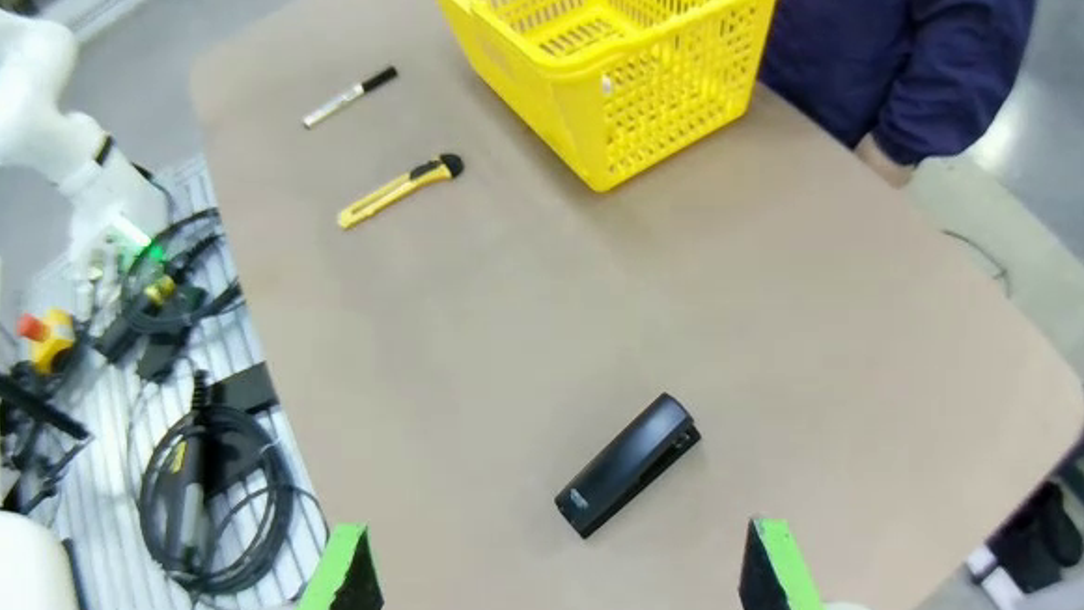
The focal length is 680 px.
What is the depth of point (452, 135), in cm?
73.7
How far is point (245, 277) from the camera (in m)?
0.689
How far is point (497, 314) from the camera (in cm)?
60.0
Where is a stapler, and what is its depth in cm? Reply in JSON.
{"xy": [629, 463], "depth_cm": 45.9}
